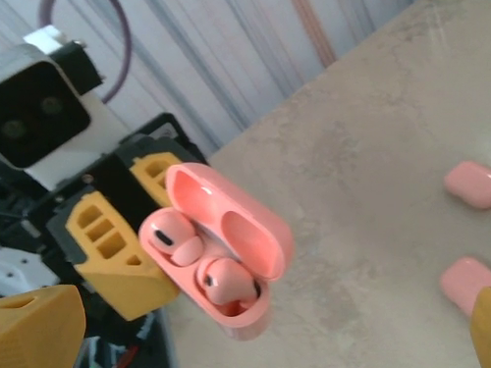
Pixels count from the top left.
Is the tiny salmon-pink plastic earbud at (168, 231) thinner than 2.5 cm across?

yes

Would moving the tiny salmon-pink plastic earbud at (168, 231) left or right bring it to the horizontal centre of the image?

right

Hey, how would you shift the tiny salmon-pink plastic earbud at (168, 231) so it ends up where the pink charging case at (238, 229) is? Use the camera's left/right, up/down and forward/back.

right: 2.5 cm, up: 0.1 cm and back: 0.3 cm

